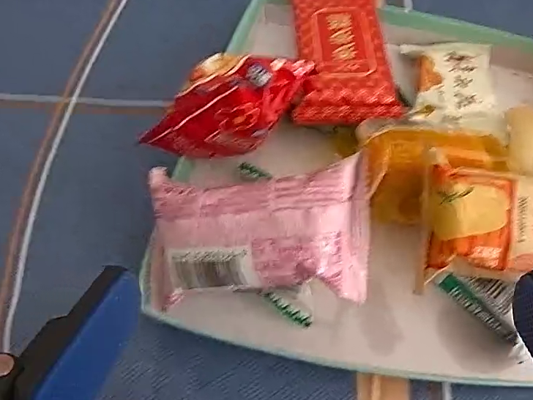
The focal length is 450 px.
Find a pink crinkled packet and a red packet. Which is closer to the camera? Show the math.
Pink crinkled packet: pixel (280, 231), depth ≈ 16.8 cm
Red packet: pixel (337, 26), depth ≈ 27.6 cm
Comparison: 16.8 < 27.6
Answer: pink crinkled packet
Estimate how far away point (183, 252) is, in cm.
17.3
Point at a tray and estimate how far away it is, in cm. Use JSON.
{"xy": [397, 334], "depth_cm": 21.0}
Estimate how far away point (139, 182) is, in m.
0.248
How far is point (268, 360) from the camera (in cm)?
19.8
